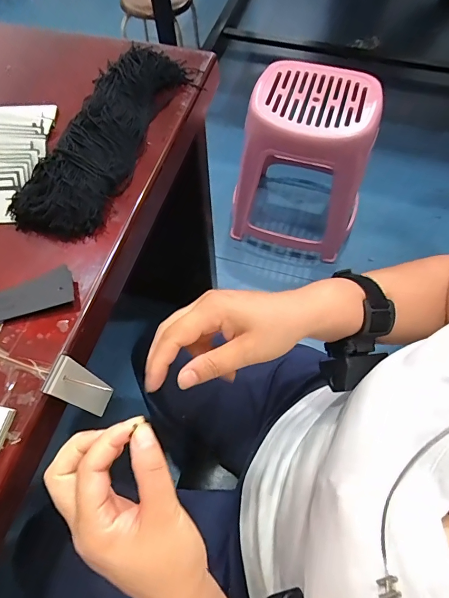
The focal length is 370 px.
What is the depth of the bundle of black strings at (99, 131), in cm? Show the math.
Endpoints: (168, 55), (41, 235)
True size: about 25.2 cm
Apparent size = sqrt((168 - 41)^2 + (235 - 55)^2) = 220 px
Depth = focal length * true size / apparent size = 370 * 25.2 / 220 = 42.4 cm
